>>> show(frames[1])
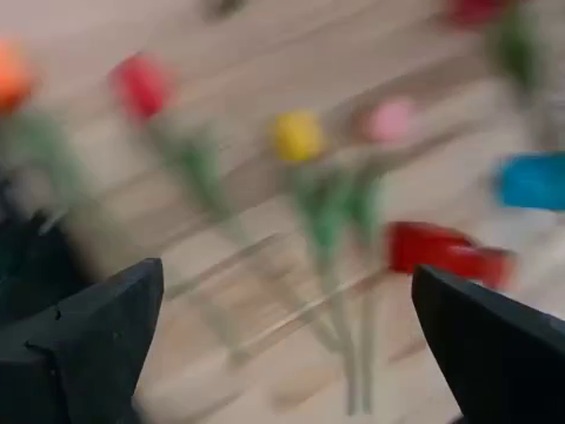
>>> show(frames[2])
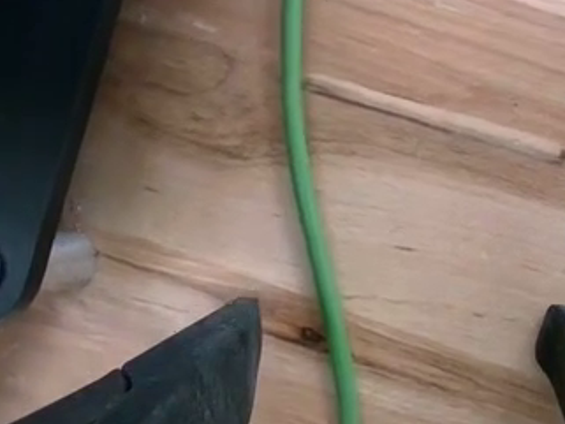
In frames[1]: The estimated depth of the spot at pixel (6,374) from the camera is 5 centimetres.
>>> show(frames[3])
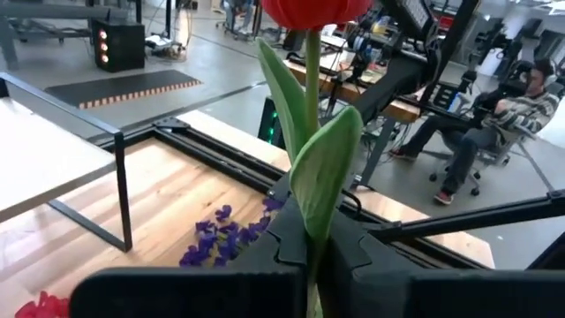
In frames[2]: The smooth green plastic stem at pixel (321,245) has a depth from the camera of 11 centimetres.
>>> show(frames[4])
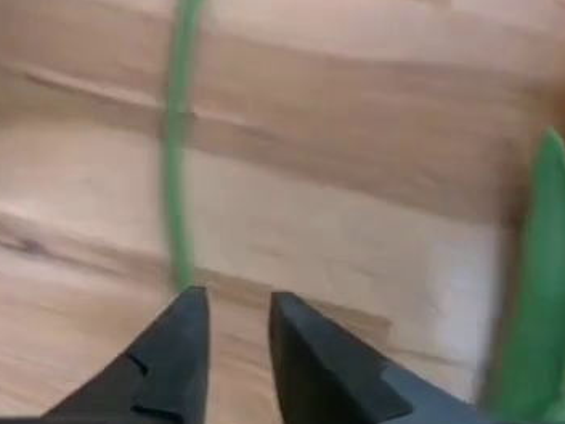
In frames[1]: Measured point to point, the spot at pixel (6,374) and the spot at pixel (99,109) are 29 centimetres apart.
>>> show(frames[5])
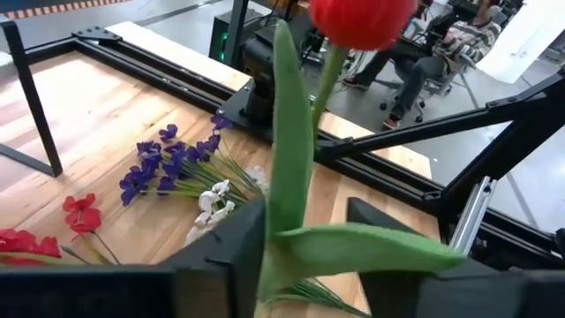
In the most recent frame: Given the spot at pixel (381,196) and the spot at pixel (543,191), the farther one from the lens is the spot at pixel (543,191).
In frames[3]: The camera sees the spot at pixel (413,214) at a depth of 62 centimetres.
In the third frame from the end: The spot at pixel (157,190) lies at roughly 50 centimetres from the camera.
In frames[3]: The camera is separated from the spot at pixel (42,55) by 303 centimetres.
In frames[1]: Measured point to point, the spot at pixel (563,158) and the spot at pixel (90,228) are 48 centimetres apart.
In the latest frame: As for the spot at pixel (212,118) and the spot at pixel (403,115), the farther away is the spot at pixel (403,115).
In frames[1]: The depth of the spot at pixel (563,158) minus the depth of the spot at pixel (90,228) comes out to 12 centimetres.
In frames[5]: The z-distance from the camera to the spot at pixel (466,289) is 5 centimetres.
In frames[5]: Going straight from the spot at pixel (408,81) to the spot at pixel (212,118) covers 239 centimetres.
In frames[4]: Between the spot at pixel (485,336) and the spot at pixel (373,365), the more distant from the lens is the spot at pixel (485,336).
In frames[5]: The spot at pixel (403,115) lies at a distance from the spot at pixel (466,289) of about 272 centimetres.
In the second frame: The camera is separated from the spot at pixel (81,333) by 13 centimetres.
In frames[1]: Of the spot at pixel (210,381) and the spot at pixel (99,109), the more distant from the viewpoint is the spot at pixel (210,381).
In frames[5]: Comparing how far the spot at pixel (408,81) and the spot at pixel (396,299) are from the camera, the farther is the spot at pixel (408,81).
